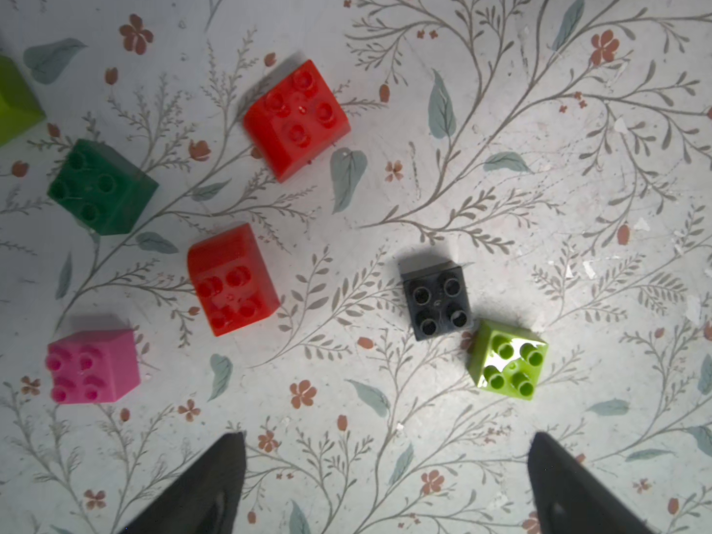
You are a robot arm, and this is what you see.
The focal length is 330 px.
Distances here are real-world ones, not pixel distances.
| spatial distance the spot at column 436, row 77 to the spot at column 628, row 352 | 7.3 inches |
| the spot at column 628, row 352 z-depth | 7.2 inches |
| the spot at column 436, row 77 z-depth | 6.6 inches |
| the spot at column 247, row 519 to the spot at column 82, row 423 dist | 4.4 inches |
| depth reading for the spot at column 247, row 519 | 8.4 inches |
| range to the spot at column 449, row 479 | 7.9 inches |
| spatial distance the spot at column 449, row 479 to the spot at column 442, row 348 | 3.1 inches |
| the spot at column 442, row 348 distance from viewpoint | 7.5 inches |
